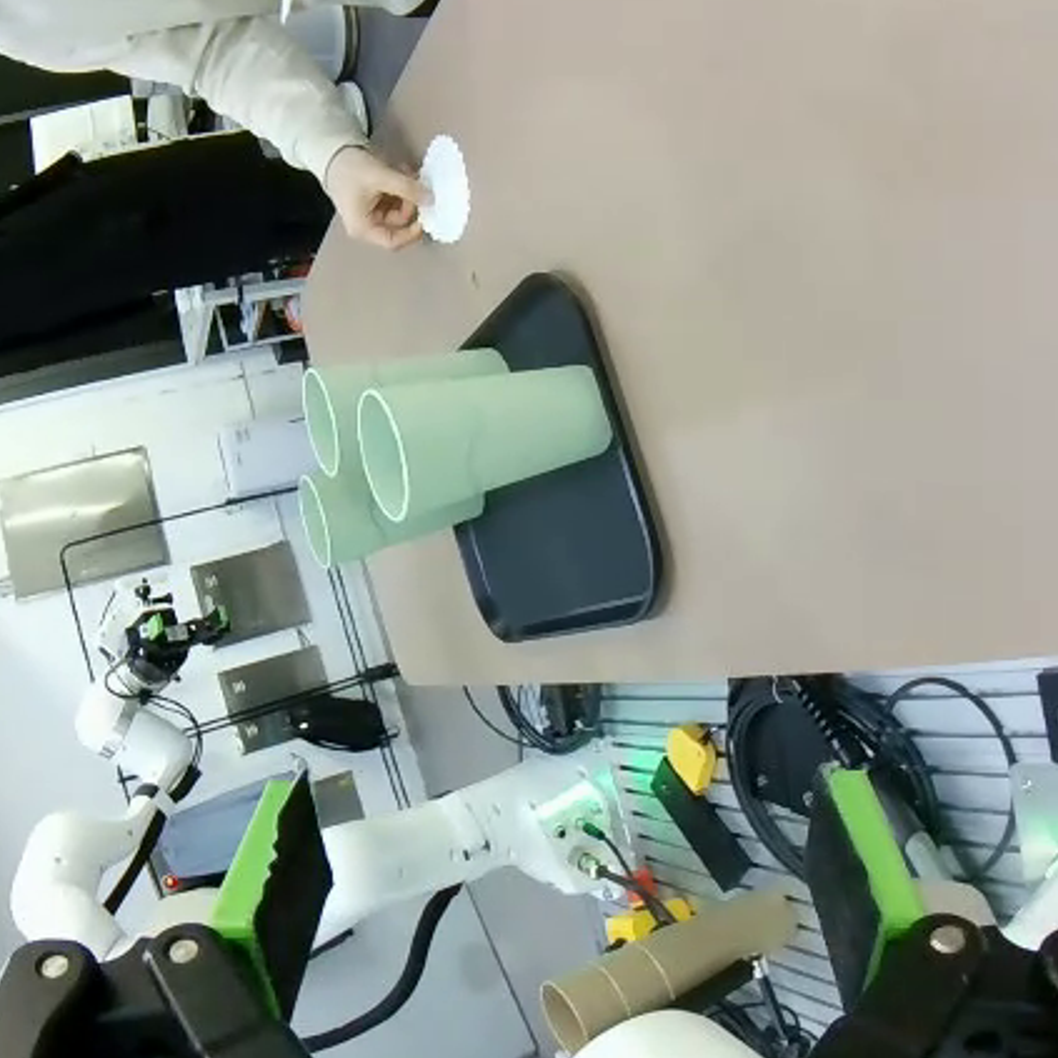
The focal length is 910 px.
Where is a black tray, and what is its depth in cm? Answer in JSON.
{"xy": [561, 556], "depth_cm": 73.9}
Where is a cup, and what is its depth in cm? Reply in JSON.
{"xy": [438, 443], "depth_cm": 54.6}
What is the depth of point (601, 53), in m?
0.519
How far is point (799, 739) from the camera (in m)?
0.728
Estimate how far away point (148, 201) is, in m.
2.178
